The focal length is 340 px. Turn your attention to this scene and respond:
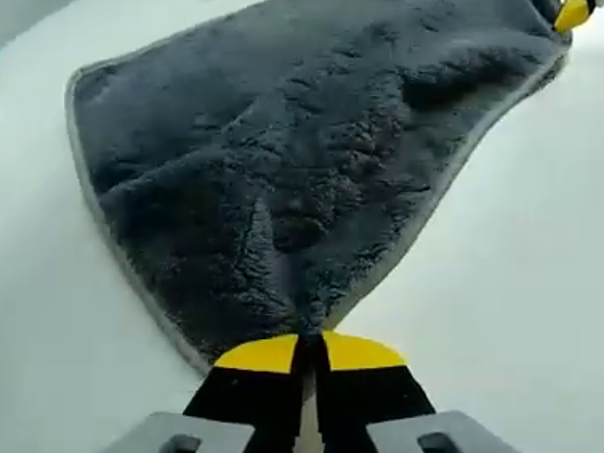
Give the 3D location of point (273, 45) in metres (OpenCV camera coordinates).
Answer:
(-0.025, -0.152, 0.257)

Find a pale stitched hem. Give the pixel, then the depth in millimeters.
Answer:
(412, 239), 150 millimeters

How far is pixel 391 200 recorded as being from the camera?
0.159 metres

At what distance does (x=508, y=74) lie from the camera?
204mm

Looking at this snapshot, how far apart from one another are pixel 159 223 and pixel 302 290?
0.267 feet

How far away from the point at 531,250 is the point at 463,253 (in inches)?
1.47

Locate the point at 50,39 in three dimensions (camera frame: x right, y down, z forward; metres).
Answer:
(-0.482, -0.334, 0.435)

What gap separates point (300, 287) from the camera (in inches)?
5.49

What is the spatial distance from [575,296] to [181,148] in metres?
0.232

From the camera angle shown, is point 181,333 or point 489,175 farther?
point 489,175

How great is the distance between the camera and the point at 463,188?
16.3 cm

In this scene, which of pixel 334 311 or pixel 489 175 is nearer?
pixel 334 311

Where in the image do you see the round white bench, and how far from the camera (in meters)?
[42,314], 0.145 meters

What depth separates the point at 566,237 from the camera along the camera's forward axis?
138 mm

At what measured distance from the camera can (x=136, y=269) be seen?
152 millimetres

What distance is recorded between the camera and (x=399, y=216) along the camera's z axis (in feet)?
0.508

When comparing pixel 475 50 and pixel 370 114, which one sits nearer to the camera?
pixel 370 114

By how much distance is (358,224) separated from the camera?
0.153 m

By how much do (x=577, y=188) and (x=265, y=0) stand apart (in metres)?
0.365
